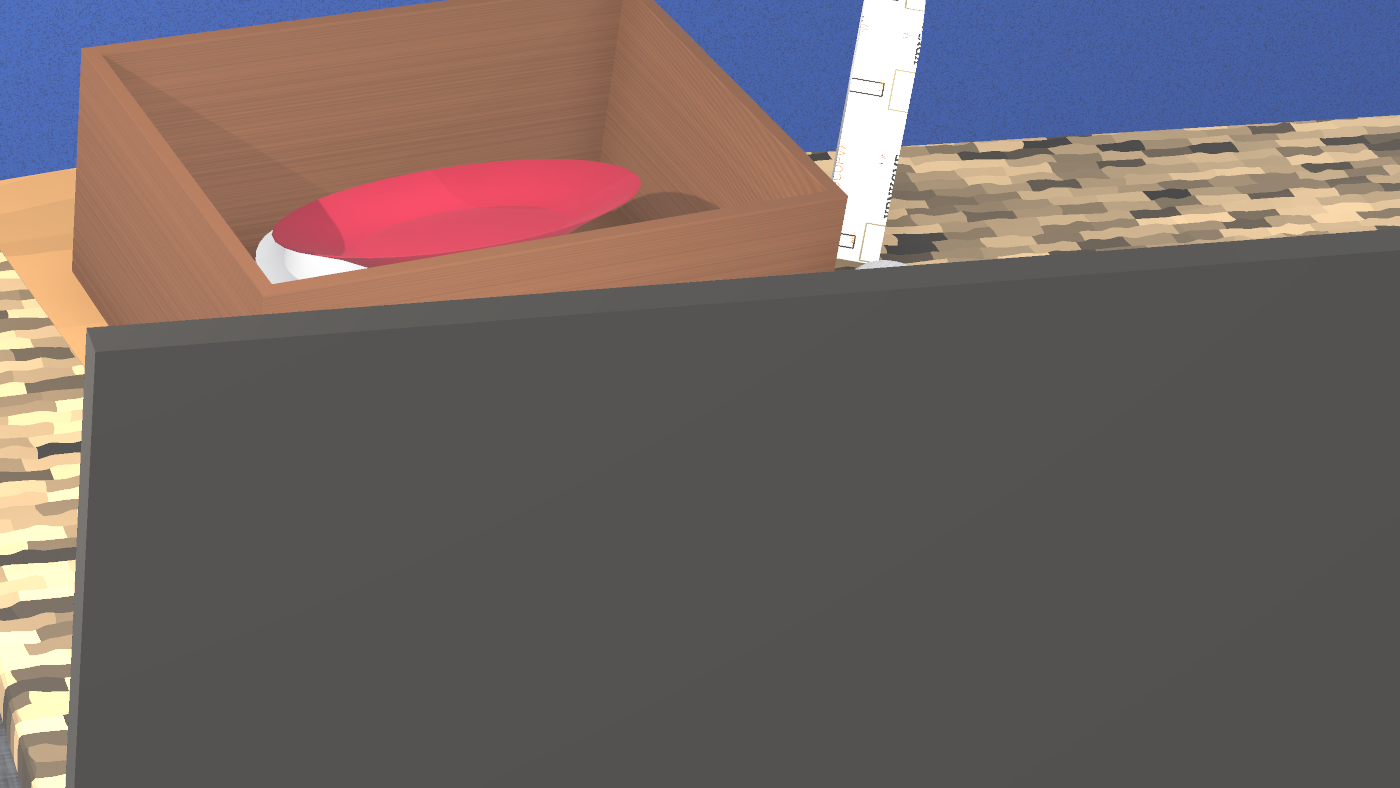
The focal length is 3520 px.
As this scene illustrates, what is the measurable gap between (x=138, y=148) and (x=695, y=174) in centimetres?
39.7

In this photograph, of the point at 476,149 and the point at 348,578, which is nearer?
the point at 348,578

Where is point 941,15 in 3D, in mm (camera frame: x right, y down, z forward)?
(203, -319, 2966)

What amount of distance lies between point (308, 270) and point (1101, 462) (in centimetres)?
69.3

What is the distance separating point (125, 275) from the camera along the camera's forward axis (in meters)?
2.256

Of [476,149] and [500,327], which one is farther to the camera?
[476,149]

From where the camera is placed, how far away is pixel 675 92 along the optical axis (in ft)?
7.846

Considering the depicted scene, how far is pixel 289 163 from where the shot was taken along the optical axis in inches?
93.52

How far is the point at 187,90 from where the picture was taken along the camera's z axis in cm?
230.2

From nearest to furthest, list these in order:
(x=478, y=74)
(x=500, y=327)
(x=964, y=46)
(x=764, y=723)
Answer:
1. (x=500, y=327)
2. (x=764, y=723)
3. (x=478, y=74)
4. (x=964, y=46)

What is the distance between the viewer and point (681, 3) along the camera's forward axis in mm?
2870

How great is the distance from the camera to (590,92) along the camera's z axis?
2469mm

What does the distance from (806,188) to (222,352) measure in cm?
70.4

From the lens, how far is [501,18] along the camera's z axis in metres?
2.394

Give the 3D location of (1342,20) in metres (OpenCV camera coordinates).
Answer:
(0.569, -0.331, 3.117)

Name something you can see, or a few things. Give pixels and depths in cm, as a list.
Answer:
- box [875,120]: 243.2 cm

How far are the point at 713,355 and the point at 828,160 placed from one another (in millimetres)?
901

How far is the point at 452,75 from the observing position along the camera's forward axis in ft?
7.877
